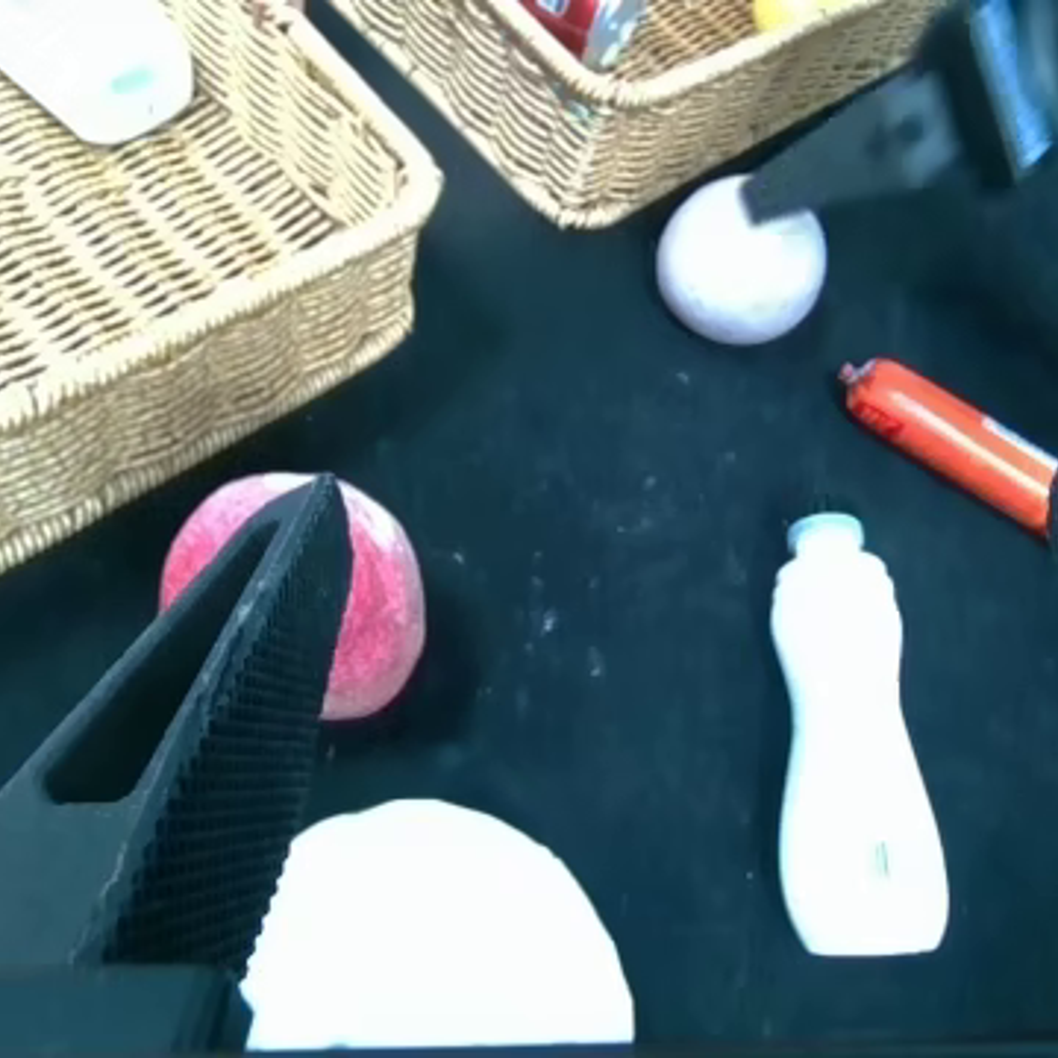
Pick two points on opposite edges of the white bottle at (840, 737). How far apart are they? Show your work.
True size: about 13.6 cm
Edge pixels: (804, 520), (876, 952)
Size in pixels = sqrt((876 - 804)^2 + (952 - 520)^2) = 438 px
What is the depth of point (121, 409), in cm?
25.4
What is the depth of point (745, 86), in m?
0.40
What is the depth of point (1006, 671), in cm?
34.9
